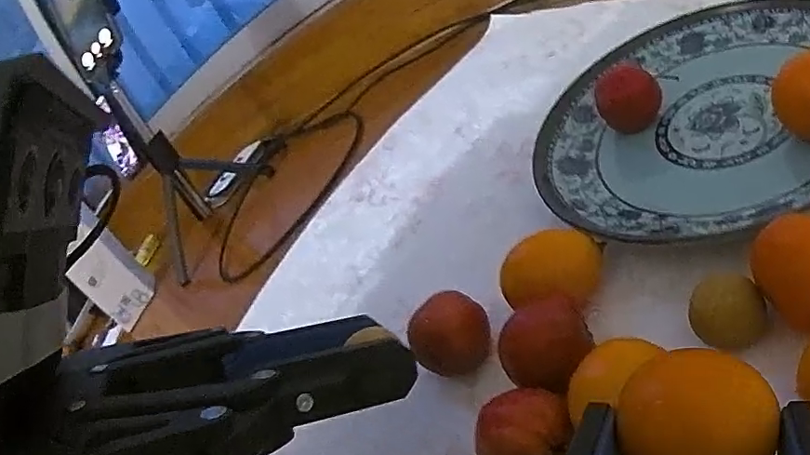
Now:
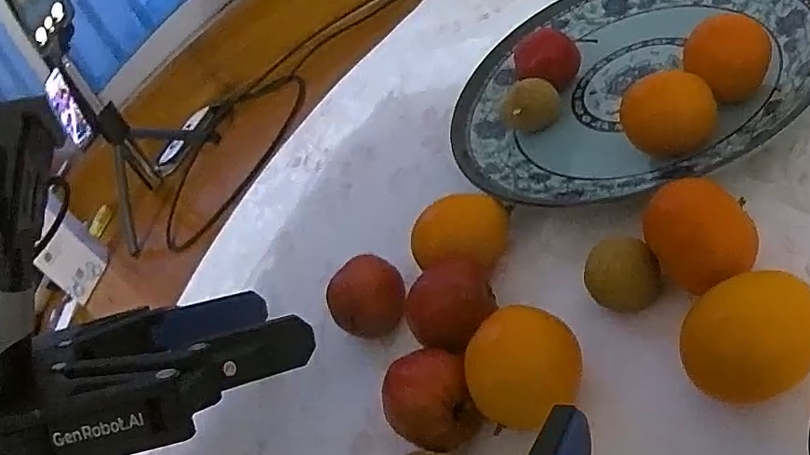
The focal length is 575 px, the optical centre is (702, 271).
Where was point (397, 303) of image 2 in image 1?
[483, 341]
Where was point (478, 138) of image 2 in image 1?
[560, 174]
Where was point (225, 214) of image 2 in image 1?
[283, 247]
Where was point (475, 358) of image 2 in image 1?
[578, 396]
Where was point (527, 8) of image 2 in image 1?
[599, 45]
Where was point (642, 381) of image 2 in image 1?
hidden
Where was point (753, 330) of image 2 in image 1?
out of view
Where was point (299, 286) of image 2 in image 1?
hidden
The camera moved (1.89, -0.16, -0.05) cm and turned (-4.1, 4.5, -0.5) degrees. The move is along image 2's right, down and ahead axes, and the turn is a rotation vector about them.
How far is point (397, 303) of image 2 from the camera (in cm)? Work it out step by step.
Same point in image 1: (483, 341)
Lens distortion: too large to triangulate
Estimated depth: about 19.6 cm
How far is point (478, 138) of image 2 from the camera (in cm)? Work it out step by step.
Same point in image 1: (560, 174)
Lens distortion: too large to triangulate
Estimated depth: about 23.7 cm
